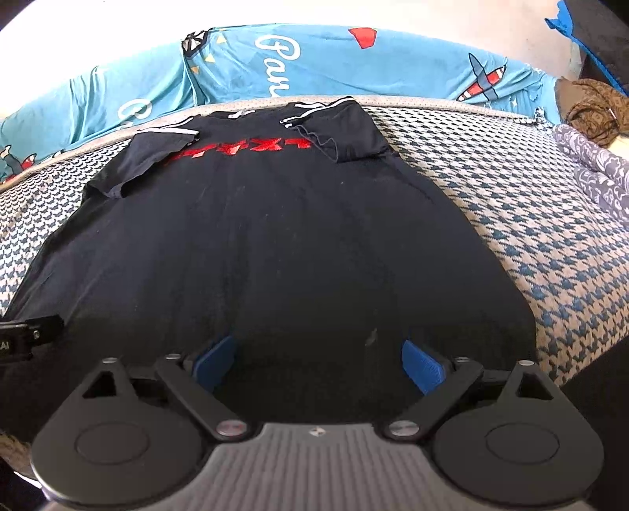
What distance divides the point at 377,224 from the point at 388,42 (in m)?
0.490

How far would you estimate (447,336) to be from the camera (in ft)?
0.529

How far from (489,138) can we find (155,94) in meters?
0.614

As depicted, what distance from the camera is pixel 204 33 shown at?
39.0 centimetres

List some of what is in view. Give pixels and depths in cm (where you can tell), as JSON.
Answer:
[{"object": "pale plain wall", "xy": [275, 15]}, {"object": "bright blue sheet", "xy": [322, 62], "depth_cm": 45.5}, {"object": "purple patterned fabric", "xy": [593, 169]}]

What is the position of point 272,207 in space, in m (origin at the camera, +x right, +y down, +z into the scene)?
(-0.038, -0.056, 0.251)

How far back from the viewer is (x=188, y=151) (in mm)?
337

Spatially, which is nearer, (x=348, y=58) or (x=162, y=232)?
(x=162, y=232)

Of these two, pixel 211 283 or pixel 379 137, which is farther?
pixel 379 137

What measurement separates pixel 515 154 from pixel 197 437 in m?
0.523

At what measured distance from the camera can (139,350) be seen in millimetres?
155

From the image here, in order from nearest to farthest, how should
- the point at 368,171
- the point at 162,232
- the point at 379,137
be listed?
the point at 162,232
the point at 368,171
the point at 379,137

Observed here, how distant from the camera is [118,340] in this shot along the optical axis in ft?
0.518

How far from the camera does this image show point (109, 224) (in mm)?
243

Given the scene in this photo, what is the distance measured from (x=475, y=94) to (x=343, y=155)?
491mm

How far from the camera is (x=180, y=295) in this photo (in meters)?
0.185

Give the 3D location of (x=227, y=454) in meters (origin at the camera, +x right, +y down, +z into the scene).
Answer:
(-0.017, 0.035, 0.047)

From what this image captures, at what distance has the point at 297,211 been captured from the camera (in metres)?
0.247
